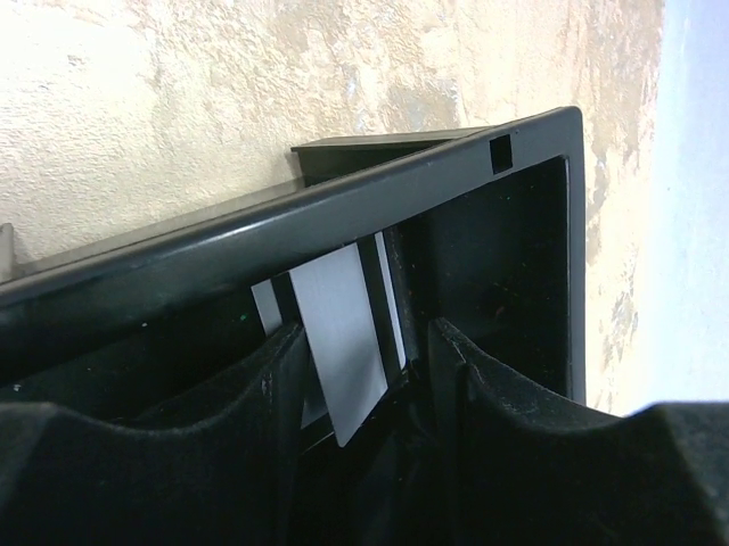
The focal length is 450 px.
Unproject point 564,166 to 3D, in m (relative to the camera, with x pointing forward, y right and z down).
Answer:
(0.107, 0.046, -0.027)

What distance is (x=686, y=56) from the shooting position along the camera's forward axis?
12.60 inches

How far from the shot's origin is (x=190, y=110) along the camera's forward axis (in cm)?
12.5

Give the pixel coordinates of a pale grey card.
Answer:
(340, 341)

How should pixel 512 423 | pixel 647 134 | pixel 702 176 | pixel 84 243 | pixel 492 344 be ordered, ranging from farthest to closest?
1. pixel 702 176
2. pixel 647 134
3. pixel 492 344
4. pixel 84 243
5. pixel 512 423

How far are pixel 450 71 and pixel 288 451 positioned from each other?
15.8cm

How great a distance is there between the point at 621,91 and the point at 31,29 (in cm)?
30.1

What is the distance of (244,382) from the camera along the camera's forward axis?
0.090m

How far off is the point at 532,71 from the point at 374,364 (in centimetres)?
16.3

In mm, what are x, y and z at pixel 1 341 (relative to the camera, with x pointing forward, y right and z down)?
(52, -44, 7)

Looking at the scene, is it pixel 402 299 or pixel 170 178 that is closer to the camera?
pixel 170 178

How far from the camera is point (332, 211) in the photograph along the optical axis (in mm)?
71

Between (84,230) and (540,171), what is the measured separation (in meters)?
0.118

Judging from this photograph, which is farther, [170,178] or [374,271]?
[374,271]

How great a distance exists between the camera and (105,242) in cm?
11.6

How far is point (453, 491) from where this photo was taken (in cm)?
10.8

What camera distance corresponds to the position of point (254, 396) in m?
0.083

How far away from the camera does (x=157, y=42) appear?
0.116 m
